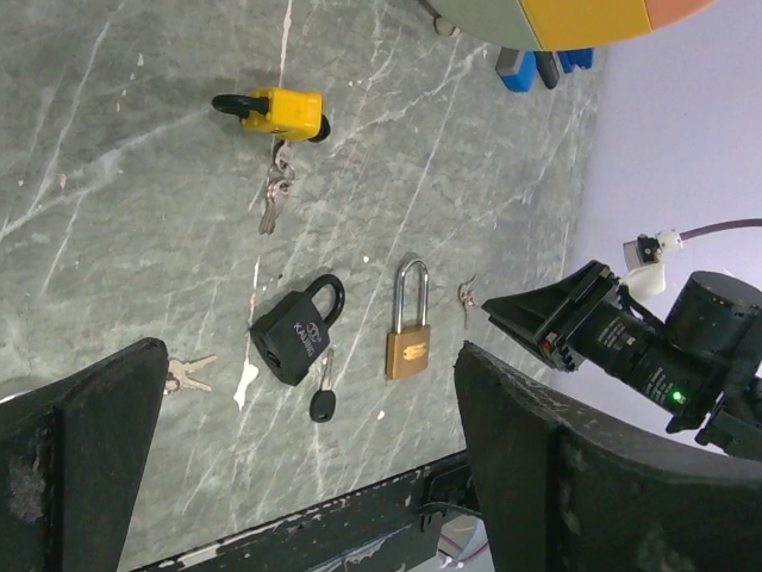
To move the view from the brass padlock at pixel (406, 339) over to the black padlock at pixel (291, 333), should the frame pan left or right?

Left

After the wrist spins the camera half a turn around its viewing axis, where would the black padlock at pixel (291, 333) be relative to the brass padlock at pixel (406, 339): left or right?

Right

